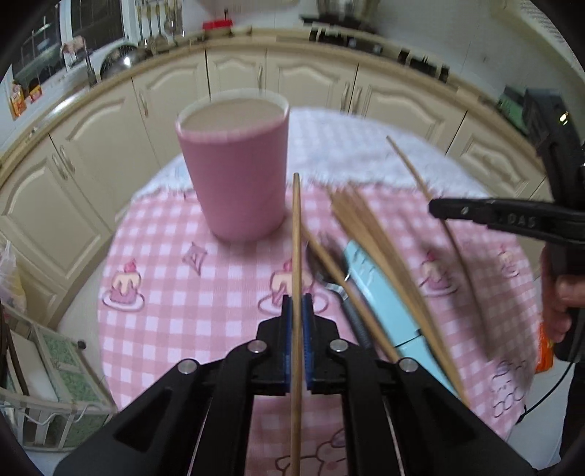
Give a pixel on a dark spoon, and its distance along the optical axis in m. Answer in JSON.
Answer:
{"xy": [318, 266], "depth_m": 0.191}

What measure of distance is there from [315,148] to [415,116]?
1.977 ft

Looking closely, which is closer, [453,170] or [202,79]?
[453,170]

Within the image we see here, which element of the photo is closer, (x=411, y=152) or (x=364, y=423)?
(x=364, y=423)

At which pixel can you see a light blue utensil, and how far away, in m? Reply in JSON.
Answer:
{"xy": [380, 289], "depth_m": 0.172}

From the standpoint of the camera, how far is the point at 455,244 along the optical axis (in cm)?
21.7

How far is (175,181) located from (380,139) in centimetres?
31.0

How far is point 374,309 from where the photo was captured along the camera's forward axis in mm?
165

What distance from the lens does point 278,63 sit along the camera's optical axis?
2.331 ft

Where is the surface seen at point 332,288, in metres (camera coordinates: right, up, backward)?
(0.031, -0.036, -0.182)

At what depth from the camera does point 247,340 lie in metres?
0.155

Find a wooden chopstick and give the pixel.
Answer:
(296, 234)

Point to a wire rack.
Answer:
(48, 370)

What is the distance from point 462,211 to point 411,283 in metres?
0.079

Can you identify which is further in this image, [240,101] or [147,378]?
[240,101]

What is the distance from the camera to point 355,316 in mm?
165

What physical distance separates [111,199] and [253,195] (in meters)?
1.106

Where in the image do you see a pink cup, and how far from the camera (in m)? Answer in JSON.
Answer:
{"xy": [236, 172], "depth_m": 0.134}

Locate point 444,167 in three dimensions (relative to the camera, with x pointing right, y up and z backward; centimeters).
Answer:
(24.8, 12.8, -29.8)

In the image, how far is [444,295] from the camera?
0.598 feet

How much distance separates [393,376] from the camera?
0.066 meters

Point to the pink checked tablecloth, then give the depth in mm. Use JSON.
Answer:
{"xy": [165, 293], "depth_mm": 167}

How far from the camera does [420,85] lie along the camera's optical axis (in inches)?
20.20
